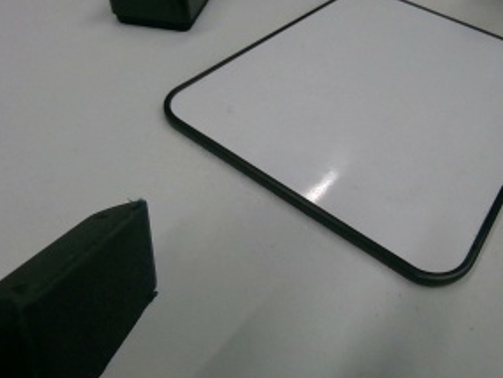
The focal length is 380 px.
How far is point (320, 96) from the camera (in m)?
0.208
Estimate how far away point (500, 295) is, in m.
0.143
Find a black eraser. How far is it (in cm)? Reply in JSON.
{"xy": [161, 2], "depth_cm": 23.0}
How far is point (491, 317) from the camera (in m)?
0.137
